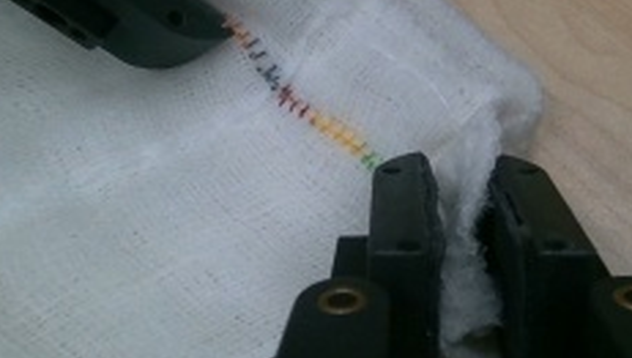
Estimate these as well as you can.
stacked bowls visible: No.
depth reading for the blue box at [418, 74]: Not in the image.
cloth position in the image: [75, 214]
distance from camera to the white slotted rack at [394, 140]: Not in the image.
